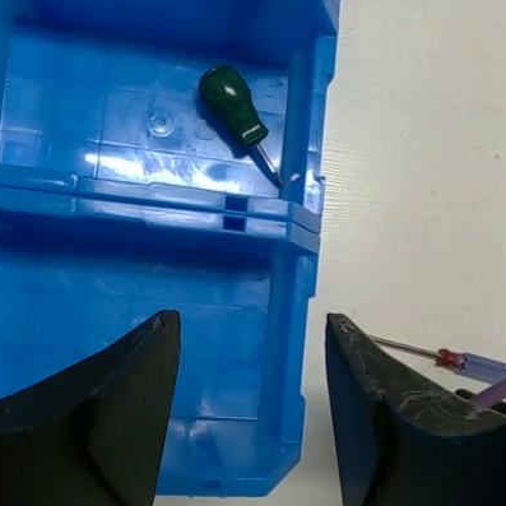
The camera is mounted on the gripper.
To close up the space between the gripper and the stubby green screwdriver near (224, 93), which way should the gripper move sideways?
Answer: left
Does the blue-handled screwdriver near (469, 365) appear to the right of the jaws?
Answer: yep
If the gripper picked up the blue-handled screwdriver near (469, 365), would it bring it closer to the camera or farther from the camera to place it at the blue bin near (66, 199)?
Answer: closer
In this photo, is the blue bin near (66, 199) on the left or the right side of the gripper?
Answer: left
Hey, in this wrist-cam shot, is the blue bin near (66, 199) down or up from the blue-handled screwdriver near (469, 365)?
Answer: up
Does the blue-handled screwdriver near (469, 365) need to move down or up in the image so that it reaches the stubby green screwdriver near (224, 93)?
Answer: up
